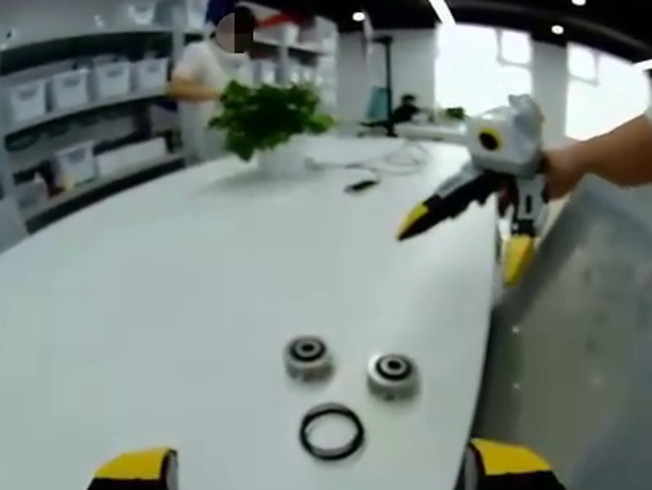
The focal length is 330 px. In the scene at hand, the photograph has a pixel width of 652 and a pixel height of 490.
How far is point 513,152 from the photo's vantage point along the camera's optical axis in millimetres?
284

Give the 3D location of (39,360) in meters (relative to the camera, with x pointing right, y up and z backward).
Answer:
(-0.336, -0.119, -0.265)

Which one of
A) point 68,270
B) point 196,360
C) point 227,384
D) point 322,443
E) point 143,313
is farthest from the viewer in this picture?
point 68,270

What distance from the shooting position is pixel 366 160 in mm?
1199

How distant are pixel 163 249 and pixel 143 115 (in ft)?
8.43

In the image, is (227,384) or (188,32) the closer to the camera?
(227,384)

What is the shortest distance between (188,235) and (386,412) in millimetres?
485

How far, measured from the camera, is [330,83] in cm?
420.1

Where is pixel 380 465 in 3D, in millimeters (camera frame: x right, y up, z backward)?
(38, -144, -183)

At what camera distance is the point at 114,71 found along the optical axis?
1708 millimetres

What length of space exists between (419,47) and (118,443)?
529.1cm

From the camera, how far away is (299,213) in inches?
25.63

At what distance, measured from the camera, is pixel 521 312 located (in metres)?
0.32

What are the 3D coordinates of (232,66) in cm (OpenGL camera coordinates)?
(-47.9, 96.6, -154.8)

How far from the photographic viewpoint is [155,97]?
233.3cm

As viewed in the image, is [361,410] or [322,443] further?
[361,410]

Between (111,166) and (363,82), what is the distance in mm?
3445

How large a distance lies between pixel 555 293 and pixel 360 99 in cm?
460.5

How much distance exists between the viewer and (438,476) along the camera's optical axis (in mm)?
172

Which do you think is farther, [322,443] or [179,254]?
[179,254]

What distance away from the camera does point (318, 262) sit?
1.500ft

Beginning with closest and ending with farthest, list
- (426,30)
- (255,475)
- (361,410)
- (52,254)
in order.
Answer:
(255,475), (361,410), (52,254), (426,30)

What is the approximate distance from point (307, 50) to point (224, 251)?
394.5 centimetres
